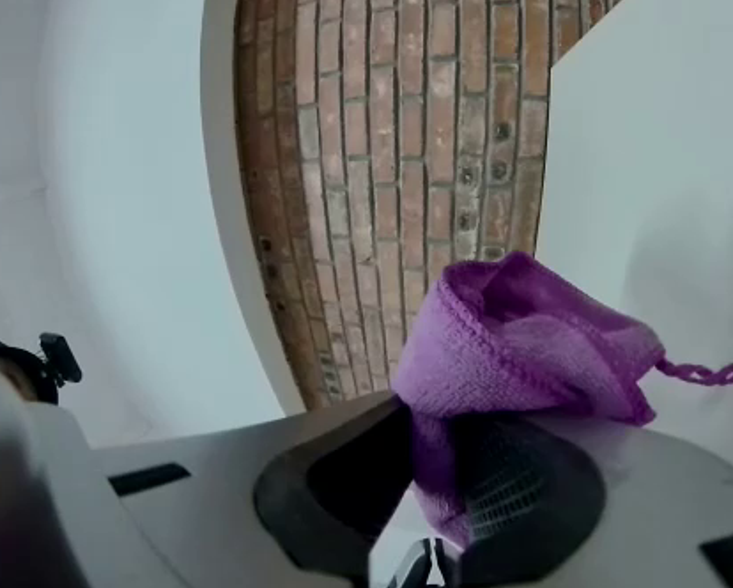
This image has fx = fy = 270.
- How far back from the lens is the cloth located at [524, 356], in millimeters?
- 77 millimeters.
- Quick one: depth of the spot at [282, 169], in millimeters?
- 613 millimeters.
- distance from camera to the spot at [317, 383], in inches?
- 37.9 inches.
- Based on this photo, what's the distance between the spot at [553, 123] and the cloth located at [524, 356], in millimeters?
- 485 millimeters.
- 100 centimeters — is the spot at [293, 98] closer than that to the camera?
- Yes.
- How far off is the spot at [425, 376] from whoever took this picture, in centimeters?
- 9.5 centimeters.
